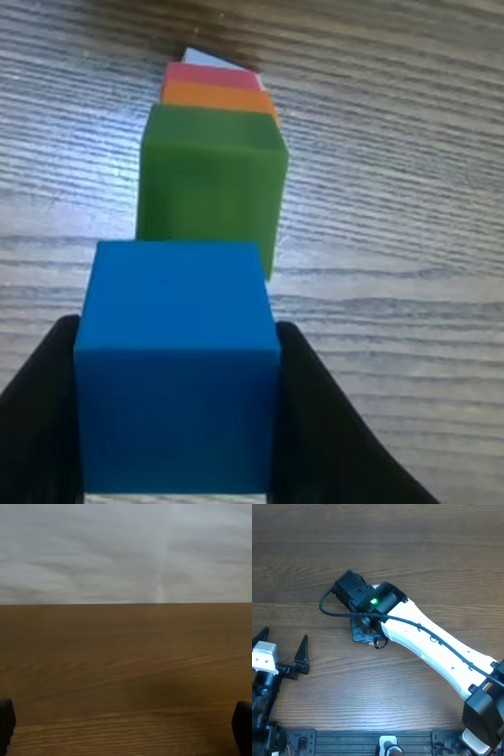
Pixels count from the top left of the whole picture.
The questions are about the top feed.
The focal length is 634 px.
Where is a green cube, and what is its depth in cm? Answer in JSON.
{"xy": [213, 188], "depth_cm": 11.3}
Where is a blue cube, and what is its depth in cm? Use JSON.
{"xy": [176, 387], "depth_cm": 7.8}
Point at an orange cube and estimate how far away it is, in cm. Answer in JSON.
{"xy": [219, 95], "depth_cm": 14.3}
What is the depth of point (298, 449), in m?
0.07
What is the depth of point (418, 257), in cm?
22.9
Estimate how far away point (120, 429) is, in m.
0.08
